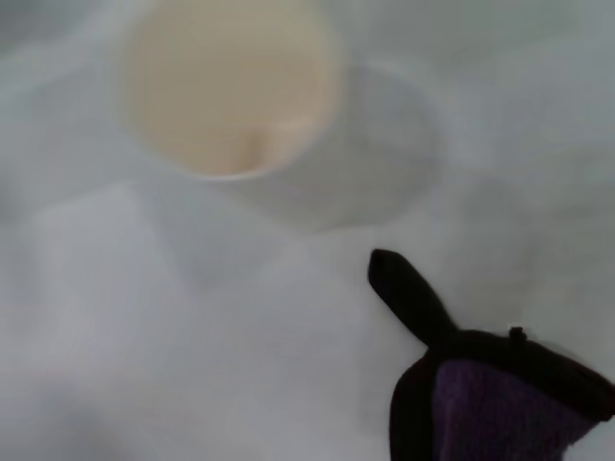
Prompt: So how far away from us is the spot at (508, 38) in this picture?
Response: Approx. 211 millimetres

Prompt: Can you see whether the spot at (87, 251) or the spot at (584, 360) is farther from the camera?
Response: The spot at (87, 251)

Prompt: For this image, determine the depth of the spot at (577, 252).
Response: Approx. 198 millimetres

Prompt: Find out if the spot at (397, 328) is farther than 100 millimetres from the camera
Reply YES or NO.
Response: YES

Prompt: what depth is the spot at (429, 93) at
Response: Approx. 212 millimetres

